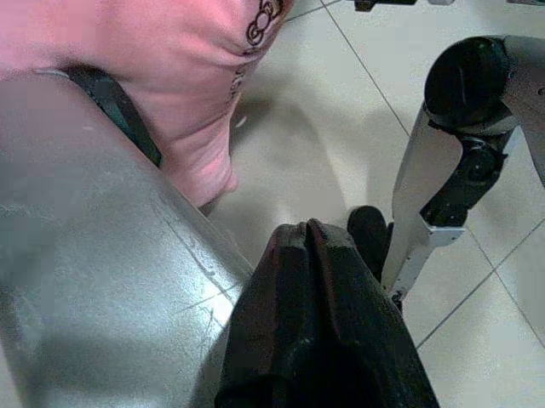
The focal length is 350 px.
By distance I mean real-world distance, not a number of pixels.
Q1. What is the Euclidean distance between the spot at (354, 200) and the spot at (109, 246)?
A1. 54.5 cm

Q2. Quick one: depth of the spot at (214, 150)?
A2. 36.8 cm

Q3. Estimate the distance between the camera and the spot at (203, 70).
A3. 23.4 cm

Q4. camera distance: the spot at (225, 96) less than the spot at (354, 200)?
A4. yes

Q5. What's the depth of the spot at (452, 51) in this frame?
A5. 32.4 cm

